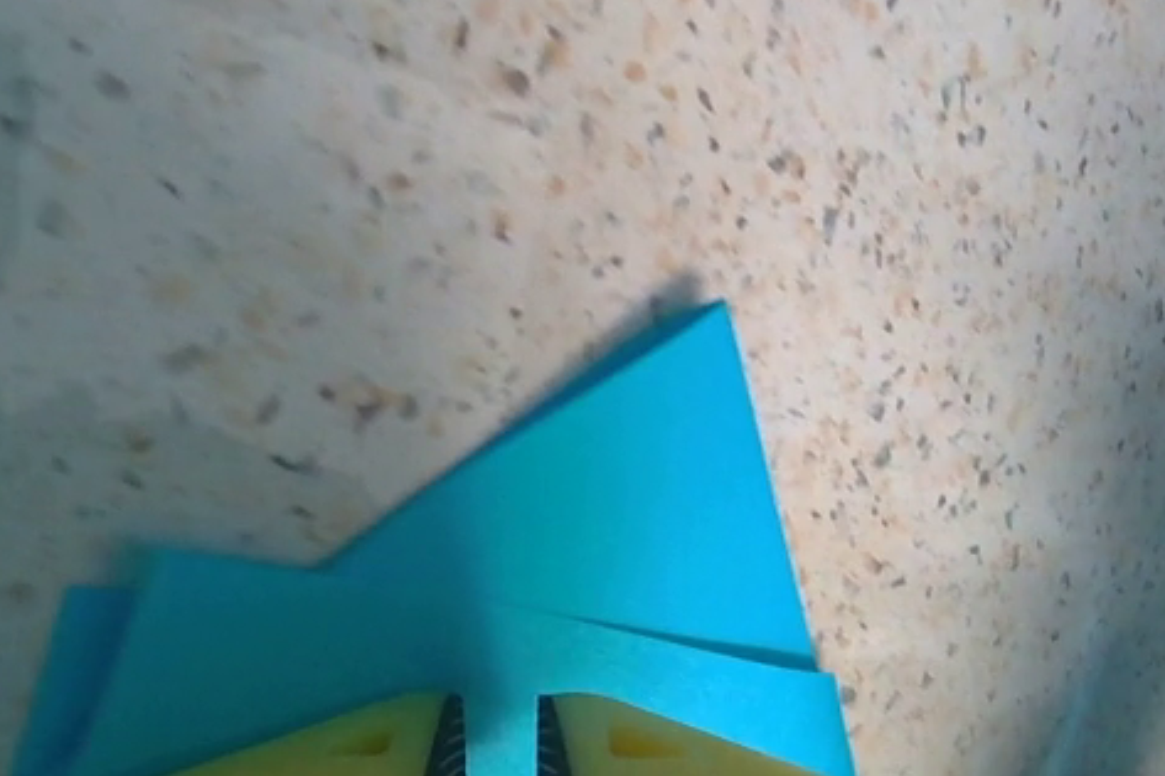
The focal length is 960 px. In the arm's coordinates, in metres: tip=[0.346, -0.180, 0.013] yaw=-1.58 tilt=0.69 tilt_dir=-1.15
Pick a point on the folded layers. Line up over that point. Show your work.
Folded layers: at (614, 511)
Spot straight below the gripper: (484, 726)
Error right in the image ~ 0.016 m
Error up in the image ~ 0.020 m
Image right, in the arm's axes = (cos(yaw), sin(yaw)) = (cos(-1.58), sin(-1.58)) = (-0.009, -1.000)
Image up, in the arm's axes = (-sin(yaw), cos(yaw)) = (1.000, -0.009)
Move = error right * image right + error up * image up = 0.016 * (-0.009, -1.000) + 0.020 * (1.000, -0.009) = (0.020, -0.016) m
New position = tip + move = (0.346, -0.180) + (0.020, -0.016) = (0.366, -0.196) m
Length of the move = sqrt(0.020**2 + (-0.016)**2) = 0.026 m
Lined up before the move (within 0.02 m)? 0.026 >= 0.02, so no
